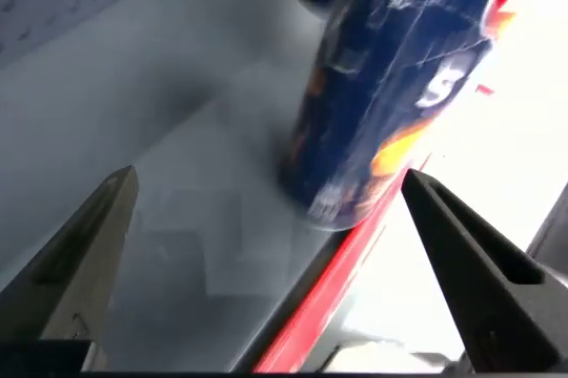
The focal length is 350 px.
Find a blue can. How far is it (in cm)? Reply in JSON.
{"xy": [405, 47], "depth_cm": 11.5}
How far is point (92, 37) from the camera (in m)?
0.308
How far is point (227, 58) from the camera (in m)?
0.298
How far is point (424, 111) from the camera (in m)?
0.134
